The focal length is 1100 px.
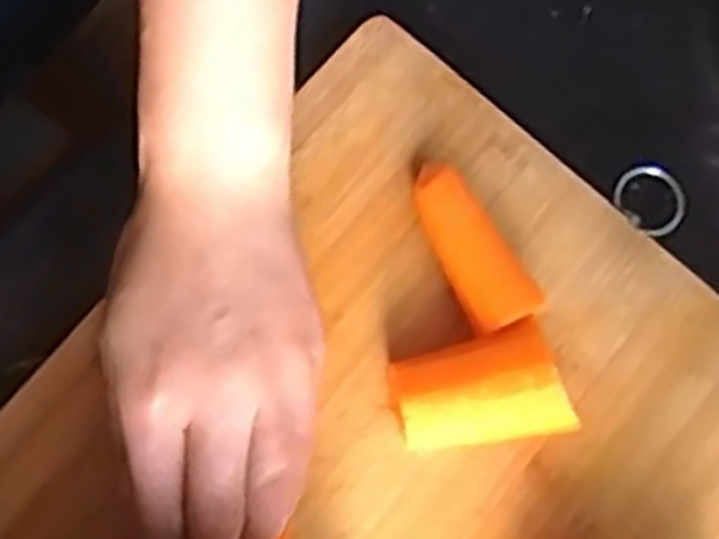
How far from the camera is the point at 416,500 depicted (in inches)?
16.72

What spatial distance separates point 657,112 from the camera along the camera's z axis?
1.586ft

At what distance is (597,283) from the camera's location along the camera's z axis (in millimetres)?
446

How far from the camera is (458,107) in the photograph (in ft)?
1.48

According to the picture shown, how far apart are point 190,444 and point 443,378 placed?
3.80 inches

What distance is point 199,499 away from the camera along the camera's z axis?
36.4 centimetres

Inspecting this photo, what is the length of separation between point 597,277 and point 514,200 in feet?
0.14

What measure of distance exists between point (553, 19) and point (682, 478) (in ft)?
0.65

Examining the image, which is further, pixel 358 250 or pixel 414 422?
pixel 358 250

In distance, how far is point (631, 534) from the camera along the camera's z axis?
1.419ft

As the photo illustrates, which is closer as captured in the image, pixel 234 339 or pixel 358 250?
pixel 234 339

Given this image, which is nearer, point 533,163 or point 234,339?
point 234,339

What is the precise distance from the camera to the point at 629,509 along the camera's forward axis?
0.43 metres

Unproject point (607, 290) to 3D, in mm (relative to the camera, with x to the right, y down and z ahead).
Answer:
(97, 8, 447)

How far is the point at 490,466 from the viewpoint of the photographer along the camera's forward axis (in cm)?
43.0

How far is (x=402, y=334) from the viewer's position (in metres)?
0.43

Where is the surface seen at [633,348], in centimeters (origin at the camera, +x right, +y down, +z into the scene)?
(10.6, 3.0, 44.4)

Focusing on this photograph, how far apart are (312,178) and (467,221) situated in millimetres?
66

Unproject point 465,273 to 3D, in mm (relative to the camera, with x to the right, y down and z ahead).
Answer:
(40, 1, 424)

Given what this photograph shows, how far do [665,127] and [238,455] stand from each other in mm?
242

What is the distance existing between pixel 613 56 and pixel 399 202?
117mm
